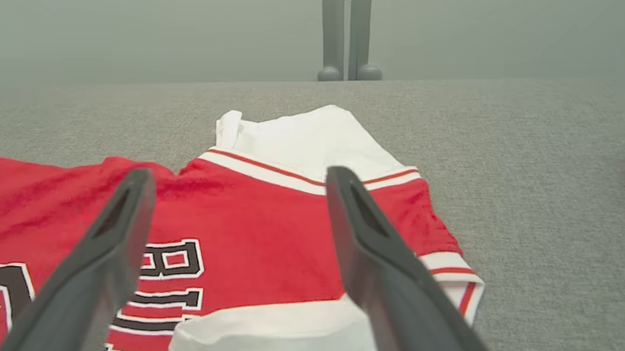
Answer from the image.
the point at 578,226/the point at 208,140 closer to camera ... the point at 578,226
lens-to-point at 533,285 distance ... 258 mm
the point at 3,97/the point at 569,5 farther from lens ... the point at 569,5
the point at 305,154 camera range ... 337 mm
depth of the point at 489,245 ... 277 mm
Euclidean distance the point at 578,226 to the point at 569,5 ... 541 mm
